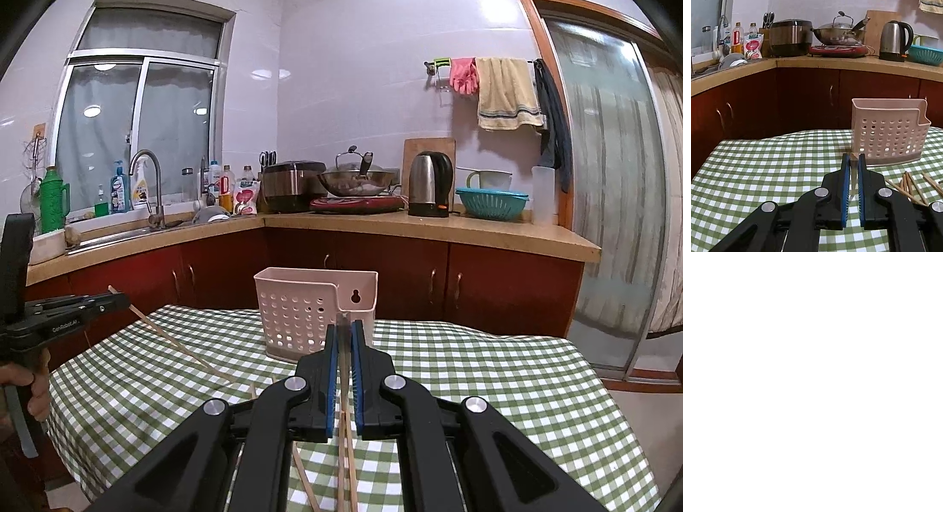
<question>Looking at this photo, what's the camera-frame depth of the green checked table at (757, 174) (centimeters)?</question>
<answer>37.1</answer>
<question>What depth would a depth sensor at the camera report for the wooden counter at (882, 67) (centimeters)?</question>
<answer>64.3</answer>
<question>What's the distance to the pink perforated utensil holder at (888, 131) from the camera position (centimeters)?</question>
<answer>32.9</answer>
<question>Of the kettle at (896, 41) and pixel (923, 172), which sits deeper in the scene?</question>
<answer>kettle at (896, 41)</answer>
